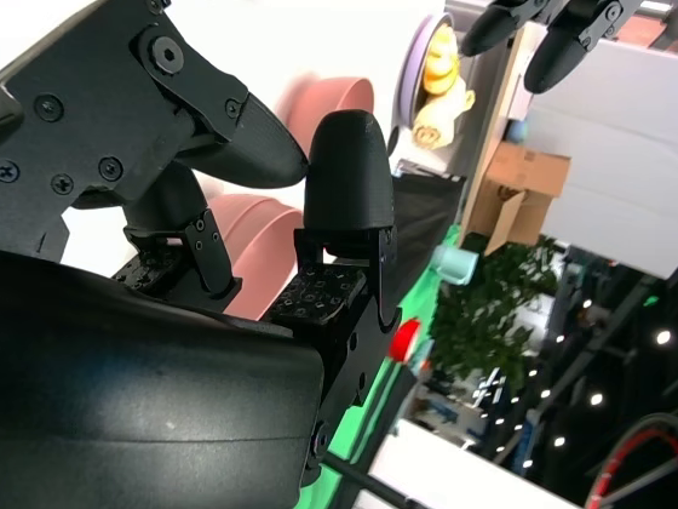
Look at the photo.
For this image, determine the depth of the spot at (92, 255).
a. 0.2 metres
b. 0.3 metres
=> b. 0.3 metres
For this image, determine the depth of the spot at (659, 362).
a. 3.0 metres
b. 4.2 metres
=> b. 4.2 metres
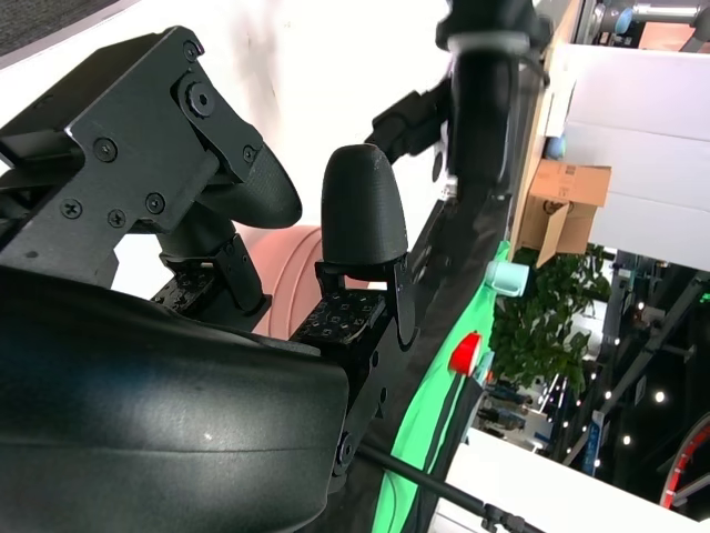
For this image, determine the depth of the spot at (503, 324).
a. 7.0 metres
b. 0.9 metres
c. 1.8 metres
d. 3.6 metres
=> d. 3.6 metres
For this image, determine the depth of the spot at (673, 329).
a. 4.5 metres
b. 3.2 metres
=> a. 4.5 metres
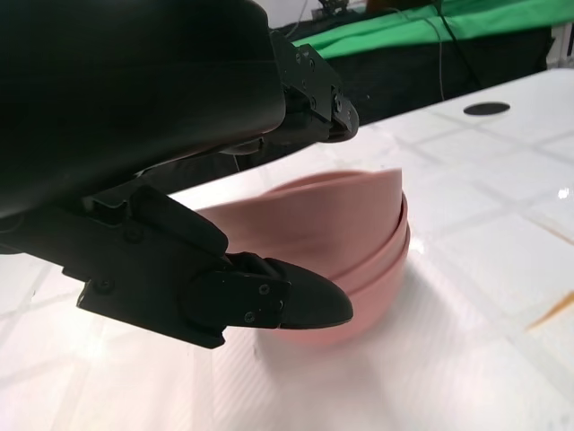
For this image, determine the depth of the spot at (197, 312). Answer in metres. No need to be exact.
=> 0.1 metres.
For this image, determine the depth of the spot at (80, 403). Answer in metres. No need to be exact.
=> 0.2 metres.
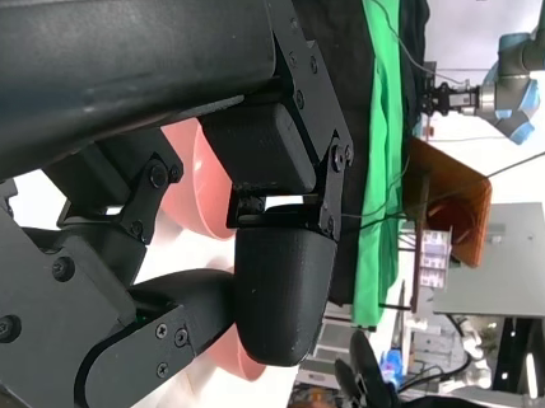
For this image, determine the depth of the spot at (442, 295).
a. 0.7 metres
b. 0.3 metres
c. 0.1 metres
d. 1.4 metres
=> d. 1.4 metres
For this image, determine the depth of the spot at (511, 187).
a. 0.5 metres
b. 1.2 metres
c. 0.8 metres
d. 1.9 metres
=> d. 1.9 metres
